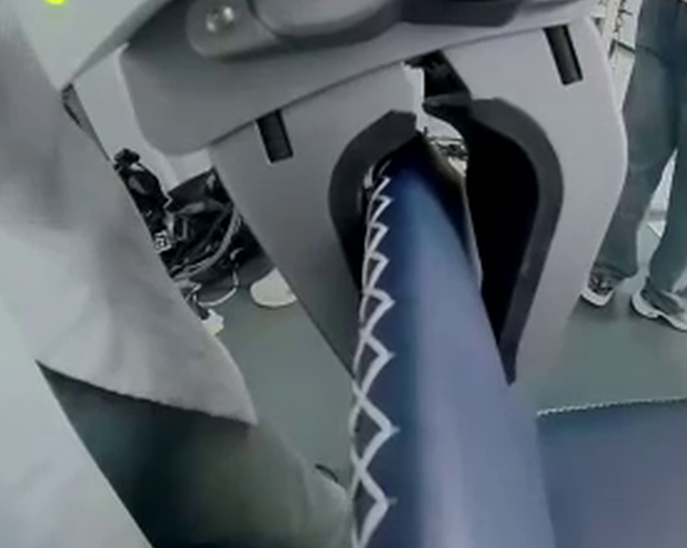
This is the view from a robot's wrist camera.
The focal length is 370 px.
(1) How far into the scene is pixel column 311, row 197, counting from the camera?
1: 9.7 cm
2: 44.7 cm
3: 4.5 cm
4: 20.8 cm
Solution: 1: 9.7 cm
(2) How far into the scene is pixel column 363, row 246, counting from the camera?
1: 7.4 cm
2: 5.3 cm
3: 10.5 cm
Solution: 3: 10.5 cm
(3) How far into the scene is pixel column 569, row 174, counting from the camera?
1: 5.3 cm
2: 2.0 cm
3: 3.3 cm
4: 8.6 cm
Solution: 4: 8.6 cm
